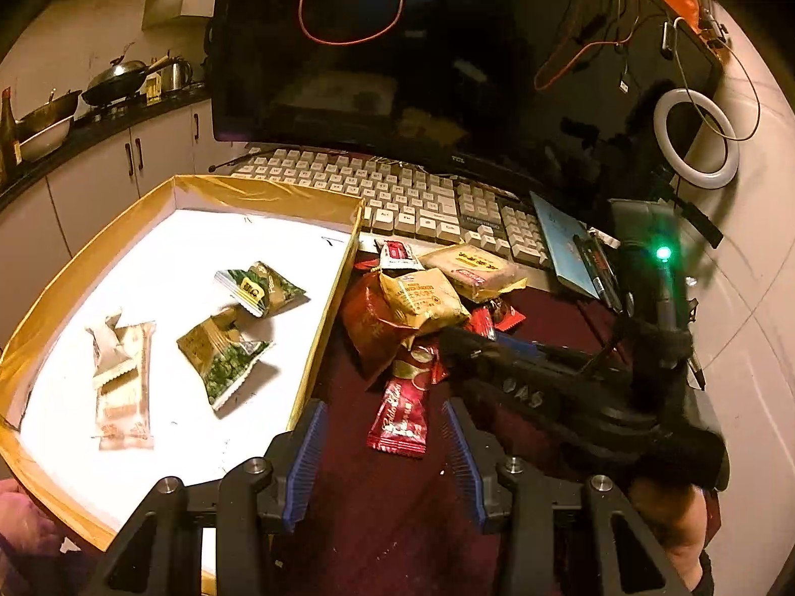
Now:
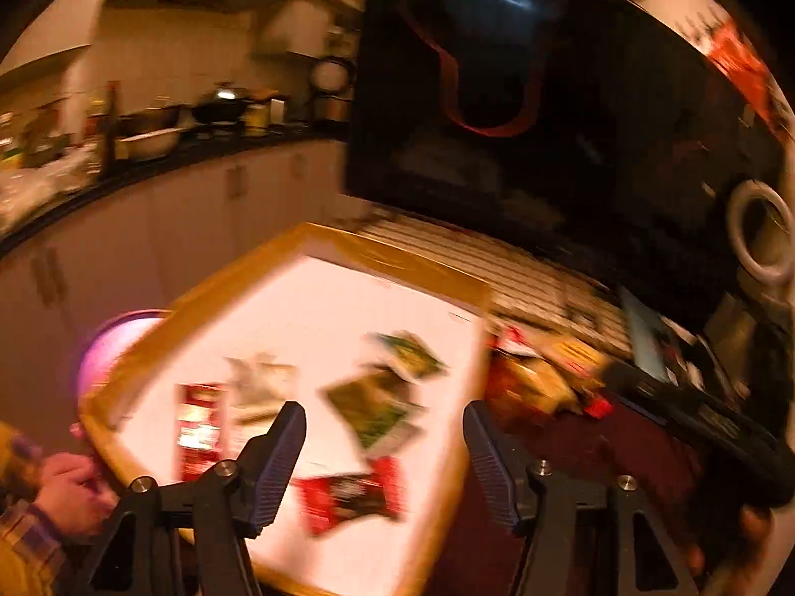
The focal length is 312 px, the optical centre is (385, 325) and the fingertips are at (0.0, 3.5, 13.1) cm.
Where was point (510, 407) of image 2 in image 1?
[376, 328]
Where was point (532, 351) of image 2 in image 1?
[414, 264]
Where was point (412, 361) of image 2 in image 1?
[263, 293]
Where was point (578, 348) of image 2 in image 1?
[478, 258]
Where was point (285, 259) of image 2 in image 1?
[154, 217]
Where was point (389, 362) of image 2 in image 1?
[239, 298]
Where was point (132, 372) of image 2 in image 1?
[18, 366]
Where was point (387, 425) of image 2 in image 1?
[234, 368]
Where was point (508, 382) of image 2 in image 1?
[374, 301]
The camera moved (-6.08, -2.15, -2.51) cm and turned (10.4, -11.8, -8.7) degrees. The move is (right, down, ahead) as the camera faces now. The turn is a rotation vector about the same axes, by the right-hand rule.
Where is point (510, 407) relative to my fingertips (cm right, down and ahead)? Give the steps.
Same point in image 1: (376, 328)
Lens distortion: too large to triangulate
Depth by eye ≈ 20.7 cm
Right of the camera ≈ 9.0 cm
Down from the camera ≈ 5.9 cm
Offset = (right, down, depth) − fingertips = (9.0, 5.9, 20.7) − (0.0, 3.5, 13.1) = (9.0, 2.4, 7.6) cm
Between the fingers? no
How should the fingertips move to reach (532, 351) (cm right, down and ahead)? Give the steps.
Same point in image 1: (414, 264)
Lens distortion: too large to triangulate
Depth by eye ≈ 28.4 cm
Right of the camera ≈ 14.6 cm
Down from the camera ≈ 2.6 cm
Offset = (right, down, depth) − fingertips = (14.6, 2.6, 28.4) − (0.0, 3.5, 13.1) = (14.6, -0.9, 15.3) cm
Between the fingers? no
